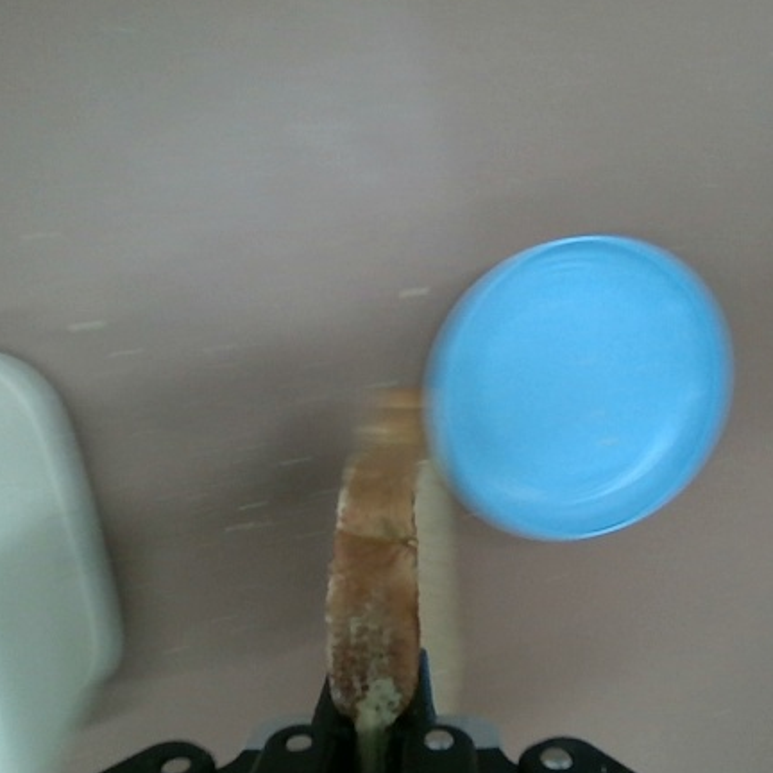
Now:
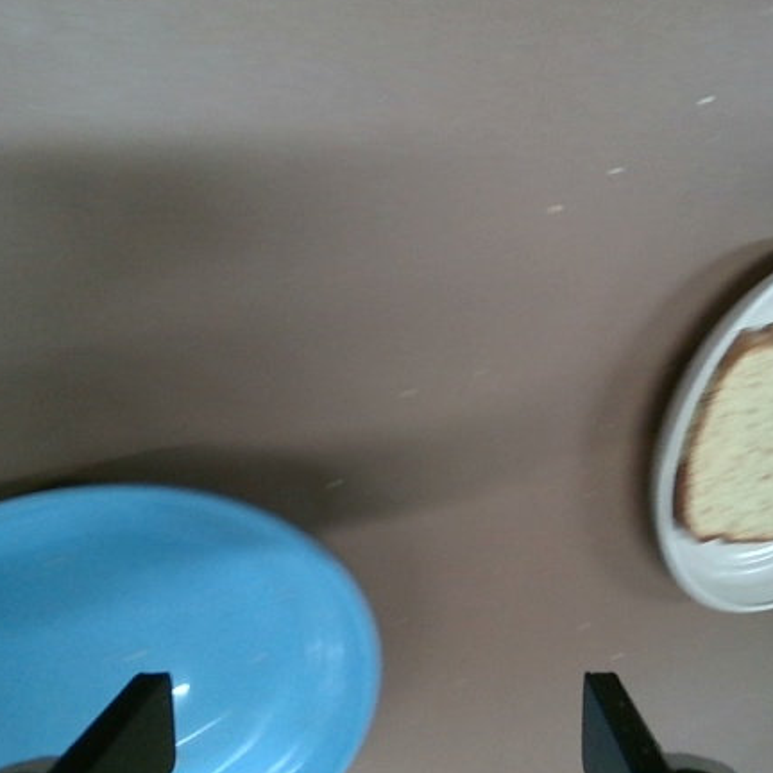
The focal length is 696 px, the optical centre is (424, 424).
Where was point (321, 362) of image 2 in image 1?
[659, 173]
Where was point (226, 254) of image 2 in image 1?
[605, 120]
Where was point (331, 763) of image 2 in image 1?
[704, 433]
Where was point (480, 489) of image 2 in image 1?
[764, 245]
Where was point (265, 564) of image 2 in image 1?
[648, 295]
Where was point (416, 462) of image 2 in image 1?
[721, 230]
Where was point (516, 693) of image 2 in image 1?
out of view
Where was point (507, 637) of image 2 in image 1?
out of view
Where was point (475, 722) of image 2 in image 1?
out of view
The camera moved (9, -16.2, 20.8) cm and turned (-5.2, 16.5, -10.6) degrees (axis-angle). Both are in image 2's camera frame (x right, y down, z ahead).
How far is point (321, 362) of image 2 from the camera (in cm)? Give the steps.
Match in image 1: (659, 173)
Lens distortion: small
With the camera's turn undone = (659, 173) rotated by (5.2, -16.5, 10.6) degrees = (501, 146)
Shift in y = 146 - 362 = -216 px
Pixels from centre = 146 - 424 = -278 px
Depth = (focal length × move down - pixels from centre × move ahead) / shift = (696 × (-16.2) - (-278) × 20.8) / (-216) = (-11275.2 - (-5782.4)) / (-216) = -5492.8 / (-216) = 25.4 cm
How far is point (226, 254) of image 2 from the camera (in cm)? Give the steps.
Match in image 1: (605, 120)
Lens distortion: small
With the camera's turn undone = (605, 120) rotated by (5.2, -16.5, 10.6) degrees = (463, 78)
Shift in x = 463 - 226 = 237 px
Pixels from centre = 463 - 424 = 39 px
Depth = (focal length × move right - pixels from centre × move ahead) / shift = (696 × 9 - 39 × 20.8) / 237 = (6264 - 811.2) / 237 = 5452.8 / 237 = 23.0 cm
